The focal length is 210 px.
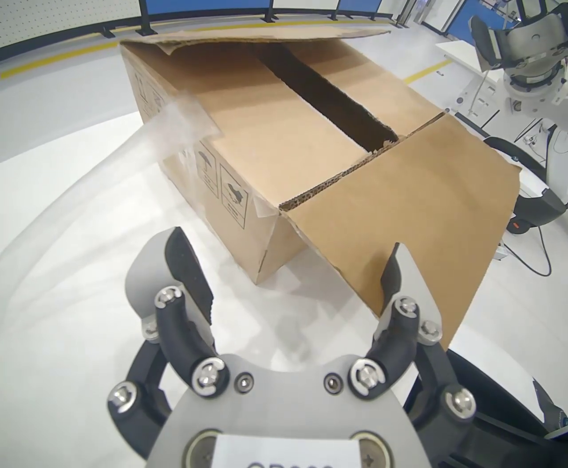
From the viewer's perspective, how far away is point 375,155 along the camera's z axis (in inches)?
7.02

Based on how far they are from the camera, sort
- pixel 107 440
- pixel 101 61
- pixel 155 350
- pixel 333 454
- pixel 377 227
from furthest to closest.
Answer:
pixel 101 61, pixel 107 440, pixel 377 227, pixel 155 350, pixel 333 454

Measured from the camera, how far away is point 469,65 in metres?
1.000

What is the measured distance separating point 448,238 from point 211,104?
213mm

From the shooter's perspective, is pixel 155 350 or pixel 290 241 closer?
pixel 155 350

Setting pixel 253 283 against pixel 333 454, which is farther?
pixel 253 283

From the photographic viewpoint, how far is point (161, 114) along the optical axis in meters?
0.156

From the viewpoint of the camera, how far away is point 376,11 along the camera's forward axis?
349.3 cm

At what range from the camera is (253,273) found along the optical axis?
0.787ft

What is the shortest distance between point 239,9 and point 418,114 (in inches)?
113.47

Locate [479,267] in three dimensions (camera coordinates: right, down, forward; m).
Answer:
(0.145, 0.025, 0.154)

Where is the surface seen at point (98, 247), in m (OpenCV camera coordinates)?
(-0.230, 0.016, 0.245)

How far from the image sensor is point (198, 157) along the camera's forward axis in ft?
0.574

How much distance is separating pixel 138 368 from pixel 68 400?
21.3 cm

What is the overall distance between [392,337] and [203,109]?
190 millimetres

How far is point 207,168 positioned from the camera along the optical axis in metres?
0.173

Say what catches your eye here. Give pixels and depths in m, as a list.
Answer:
- box (275,133): 0.168 m

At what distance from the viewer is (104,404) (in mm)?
183
